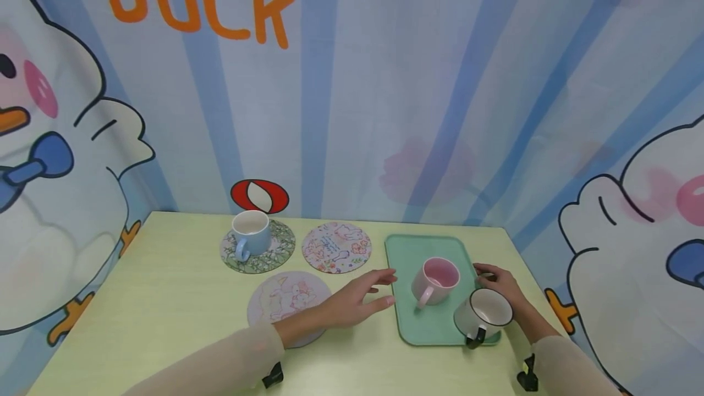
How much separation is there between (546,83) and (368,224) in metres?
0.529

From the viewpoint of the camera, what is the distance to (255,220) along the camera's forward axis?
0.643 m

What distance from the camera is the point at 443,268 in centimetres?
60.9

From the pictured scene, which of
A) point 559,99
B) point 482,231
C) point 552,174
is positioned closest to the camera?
point 559,99

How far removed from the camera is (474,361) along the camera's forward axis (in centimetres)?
56.6

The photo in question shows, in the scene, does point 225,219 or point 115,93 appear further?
point 225,219

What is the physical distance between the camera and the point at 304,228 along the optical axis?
2.495 ft

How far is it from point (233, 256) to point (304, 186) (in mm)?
245

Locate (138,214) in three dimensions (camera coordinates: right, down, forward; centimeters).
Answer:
(-50.6, 4.2, 67.1)

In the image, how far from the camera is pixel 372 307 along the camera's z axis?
0.479 metres

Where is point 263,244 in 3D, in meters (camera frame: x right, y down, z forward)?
(-0.214, 0.122, 0.677)

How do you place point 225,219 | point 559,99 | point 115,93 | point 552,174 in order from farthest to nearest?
point 225,219 → point 552,174 → point 559,99 → point 115,93

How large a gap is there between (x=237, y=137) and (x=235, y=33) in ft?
0.678

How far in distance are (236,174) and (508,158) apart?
0.638 m

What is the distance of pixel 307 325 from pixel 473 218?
1.975 ft

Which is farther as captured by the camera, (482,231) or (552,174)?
(482,231)

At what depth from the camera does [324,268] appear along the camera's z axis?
67.6cm

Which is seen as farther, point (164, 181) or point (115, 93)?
point (164, 181)

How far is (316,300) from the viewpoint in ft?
2.030

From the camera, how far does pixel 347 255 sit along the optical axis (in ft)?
2.340

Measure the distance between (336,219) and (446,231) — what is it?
316 millimetres

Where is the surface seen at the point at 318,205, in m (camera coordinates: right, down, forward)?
(-0.091, 0.021, 0.750)

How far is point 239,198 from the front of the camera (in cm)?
71.6
